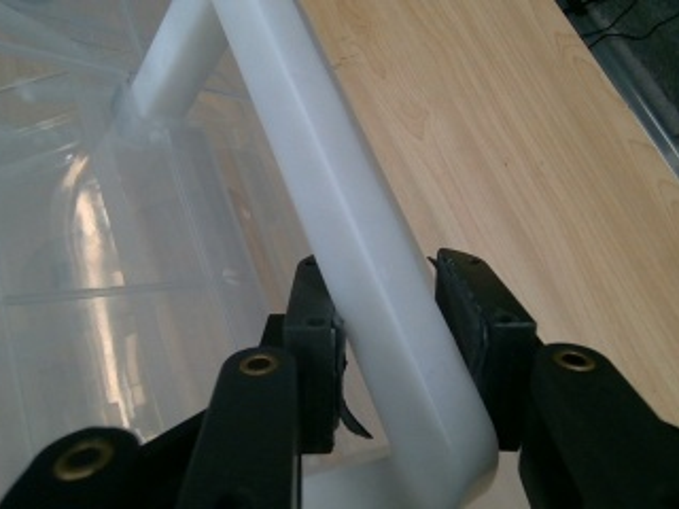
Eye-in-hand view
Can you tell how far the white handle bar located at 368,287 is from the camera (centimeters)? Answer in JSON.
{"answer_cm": 8.4}
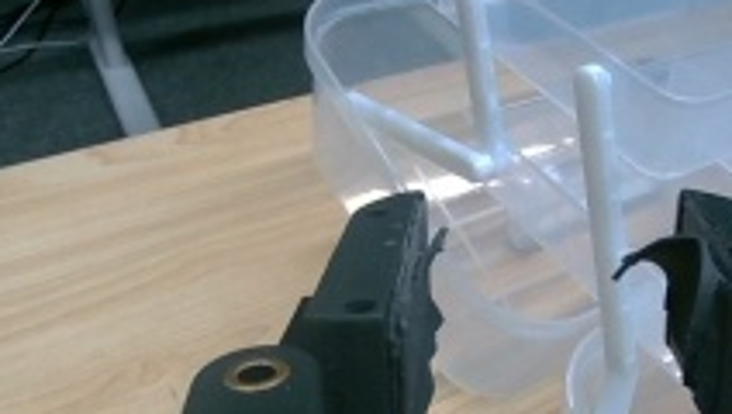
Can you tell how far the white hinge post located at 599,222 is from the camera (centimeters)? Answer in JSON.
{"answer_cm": 20.3}
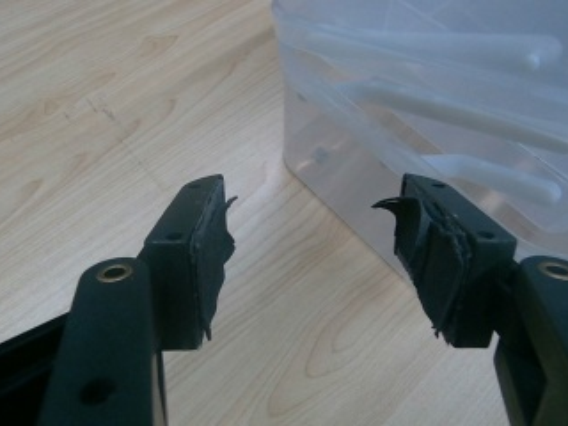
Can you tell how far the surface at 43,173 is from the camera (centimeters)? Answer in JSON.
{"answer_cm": 28.0}
